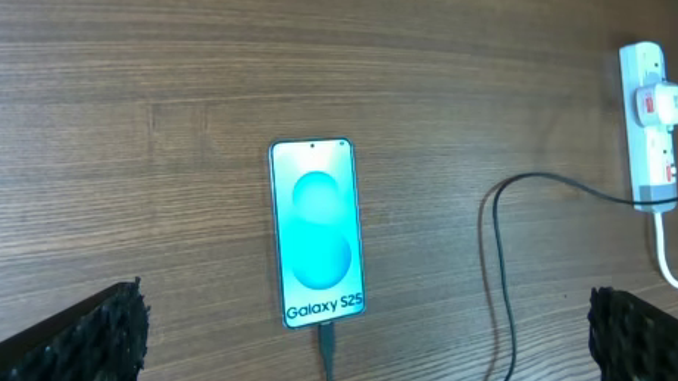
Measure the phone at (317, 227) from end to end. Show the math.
Actual size ≈ 14.4 cm
Edge pixels: (310, 140), (325, 320)
Size in pixels = sqrt((325 - 310)^2 + (320 - 140)^2) = 181 px
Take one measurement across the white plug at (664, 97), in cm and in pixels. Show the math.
Actual size ≈ 4.8 cm
Edge pixels: (663, 82), (666, 125)
Size in pixels = sqrt((666 - 663)^2 + (125 - 82)^2) = 43 px
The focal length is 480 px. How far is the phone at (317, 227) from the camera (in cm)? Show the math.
Depth = focal length * actual size / size in pixels = 480 * 14.4 / 181 = 38.2 cm
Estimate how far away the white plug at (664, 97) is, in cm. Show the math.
Depth = focal length * actual size / size in pixels = 480 * 4.8 / 43 = 53.6 cm
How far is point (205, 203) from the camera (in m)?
0.354
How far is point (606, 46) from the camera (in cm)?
58.6
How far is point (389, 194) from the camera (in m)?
0.425
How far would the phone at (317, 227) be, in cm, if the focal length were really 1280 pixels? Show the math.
Depth = focal length * actual size / size in pixels = 1280 * 14.4 / 181 = 101.8 cm
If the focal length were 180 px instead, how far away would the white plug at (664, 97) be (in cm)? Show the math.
Depth = focal length * actual size / size in pixels = 180 * 4.8 / 43 = 20.1 cm
